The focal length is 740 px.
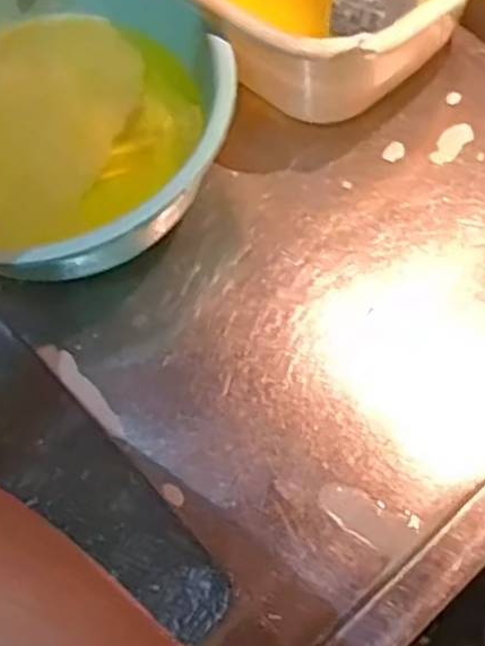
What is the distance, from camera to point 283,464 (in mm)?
586

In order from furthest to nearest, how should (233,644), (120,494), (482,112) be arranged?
1. (120,494)
2. (482,112)
3. (233,644)

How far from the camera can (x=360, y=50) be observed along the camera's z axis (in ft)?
1.96

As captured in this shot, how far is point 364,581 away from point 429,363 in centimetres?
18.9

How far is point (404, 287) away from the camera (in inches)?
25.63

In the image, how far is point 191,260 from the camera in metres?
0.66

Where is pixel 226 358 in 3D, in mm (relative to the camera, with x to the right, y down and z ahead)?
(-13, 32, 623)

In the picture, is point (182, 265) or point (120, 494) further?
point (120, 494)

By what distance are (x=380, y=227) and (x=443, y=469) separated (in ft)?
0.75

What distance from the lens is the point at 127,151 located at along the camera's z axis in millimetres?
676

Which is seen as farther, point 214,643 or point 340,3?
point 340,3

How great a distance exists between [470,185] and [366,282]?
0.14m

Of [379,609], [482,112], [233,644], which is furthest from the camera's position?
[482,112]

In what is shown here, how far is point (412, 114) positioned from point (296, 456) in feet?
1.17

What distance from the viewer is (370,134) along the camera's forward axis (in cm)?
72.4

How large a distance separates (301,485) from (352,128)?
357 mm

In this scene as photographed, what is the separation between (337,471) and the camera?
58.1cm

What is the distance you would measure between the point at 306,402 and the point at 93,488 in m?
0.35

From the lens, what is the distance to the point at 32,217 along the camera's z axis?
638mm

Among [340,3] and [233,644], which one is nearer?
[233,644]

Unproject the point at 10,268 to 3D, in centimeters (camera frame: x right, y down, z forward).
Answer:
(-17.2, -3.9, 55.1)

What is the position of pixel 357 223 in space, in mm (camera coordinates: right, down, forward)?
(105, -89, 678)

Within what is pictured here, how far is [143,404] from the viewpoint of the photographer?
2.025 ft
